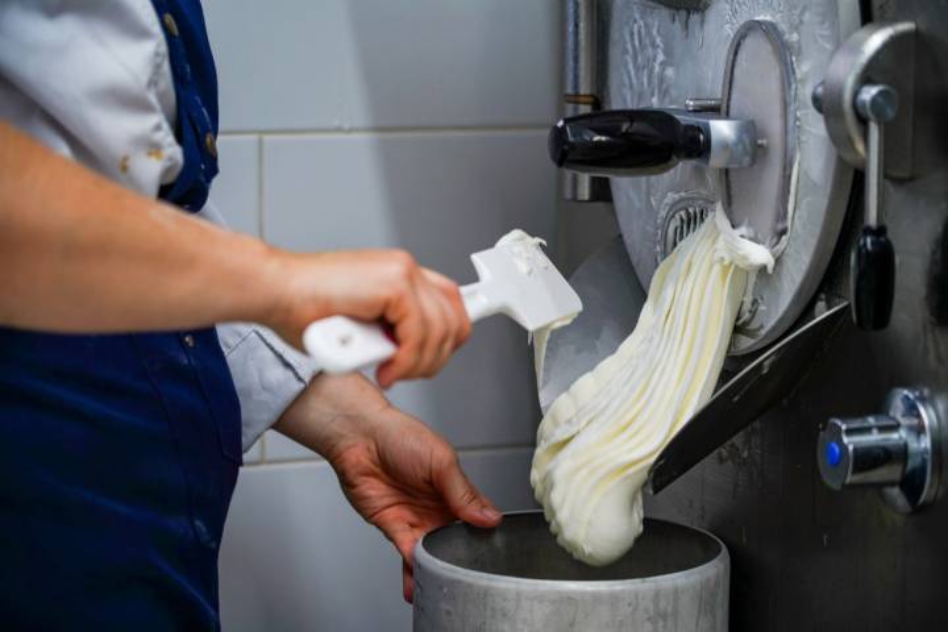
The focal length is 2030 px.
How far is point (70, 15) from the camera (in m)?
1.602
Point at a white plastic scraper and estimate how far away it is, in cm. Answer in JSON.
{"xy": [482, 299], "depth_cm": 147.3}
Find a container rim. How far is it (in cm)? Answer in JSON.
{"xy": [565, 583], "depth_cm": 160.6}
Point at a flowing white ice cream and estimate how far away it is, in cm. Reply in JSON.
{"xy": [641, 394], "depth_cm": 170.8}
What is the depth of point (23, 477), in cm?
163.1
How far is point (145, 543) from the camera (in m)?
1.698
